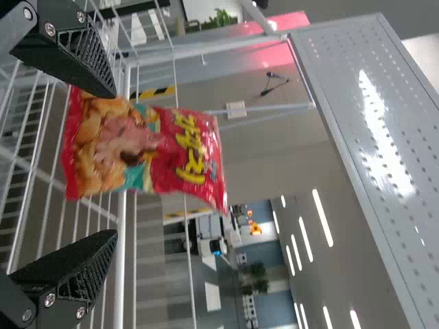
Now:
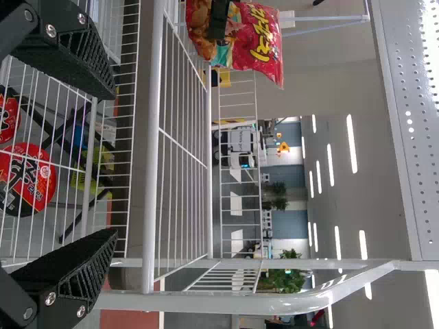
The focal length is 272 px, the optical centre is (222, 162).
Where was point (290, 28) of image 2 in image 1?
[241, 117]
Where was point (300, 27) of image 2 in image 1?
[252, 116]
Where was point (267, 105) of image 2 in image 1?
[230, 192]
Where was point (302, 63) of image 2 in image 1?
[258, 150]
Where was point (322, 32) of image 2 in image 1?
[273, 119]
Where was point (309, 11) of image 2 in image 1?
[258, 101]
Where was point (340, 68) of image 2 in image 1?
[297, 151]
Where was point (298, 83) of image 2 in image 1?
[258, 169]
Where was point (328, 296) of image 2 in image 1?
out of view
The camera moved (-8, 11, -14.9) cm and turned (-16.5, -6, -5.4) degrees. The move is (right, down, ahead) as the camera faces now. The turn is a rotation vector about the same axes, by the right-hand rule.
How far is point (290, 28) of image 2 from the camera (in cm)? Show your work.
Match in image 1: (241, 117)
Lens distortion: small
With the camera's turn undone = (241, 117) rotated by (16.5, 6, 5.4) degrees = (282, 32)
Parallax in x = 282 − 290 = -8 px, too small to triangulate
Depth ≈ 169.9 cm
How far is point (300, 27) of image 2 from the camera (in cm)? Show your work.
Match in image 1: (252, 116)
Lens distortion: small
With the camera's turn undone = (252, 116) rotated by (16.5, 6, 5.4) degrees = (295, 32)
Parallax in x = 295 − 300 = -5 px, too small to triangulate
Depth ≈ 168.0 cm
